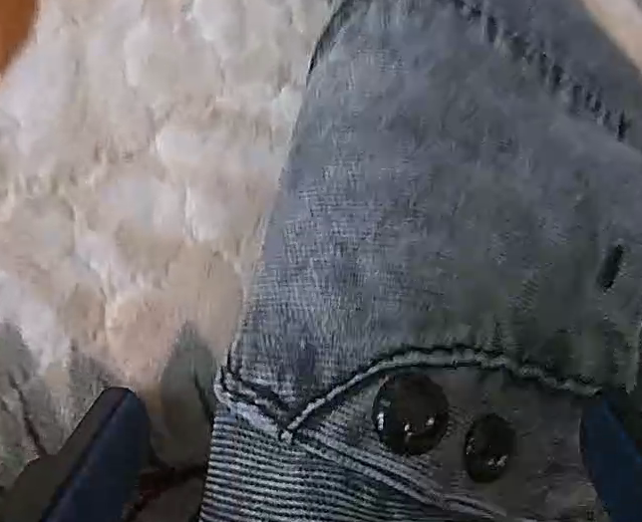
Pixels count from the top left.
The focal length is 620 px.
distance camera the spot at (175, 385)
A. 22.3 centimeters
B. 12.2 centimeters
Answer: B. 12.2 centimeters
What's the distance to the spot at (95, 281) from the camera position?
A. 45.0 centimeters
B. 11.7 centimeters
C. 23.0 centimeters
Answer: B. 11.7 centimeters
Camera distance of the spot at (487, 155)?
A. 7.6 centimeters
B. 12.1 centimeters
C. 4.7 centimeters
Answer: B. 12.1 centimeters
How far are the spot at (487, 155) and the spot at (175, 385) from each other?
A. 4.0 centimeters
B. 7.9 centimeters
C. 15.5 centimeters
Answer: B. 7.9 centimeters
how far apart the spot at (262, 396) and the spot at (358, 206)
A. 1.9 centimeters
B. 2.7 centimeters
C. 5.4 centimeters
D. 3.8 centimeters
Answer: D. 3.8 centimeters
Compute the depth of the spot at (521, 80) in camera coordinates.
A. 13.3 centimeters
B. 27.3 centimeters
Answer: A. 13.3 centimeters
